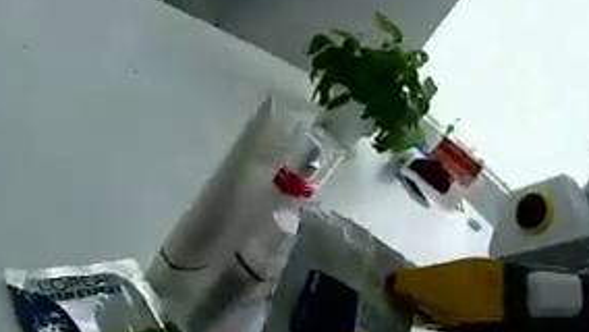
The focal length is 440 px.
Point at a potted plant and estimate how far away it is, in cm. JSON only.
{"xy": [370, 90], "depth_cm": 106.0}
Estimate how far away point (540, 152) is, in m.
2.202
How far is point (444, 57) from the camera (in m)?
2.552
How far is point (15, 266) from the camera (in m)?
0.253
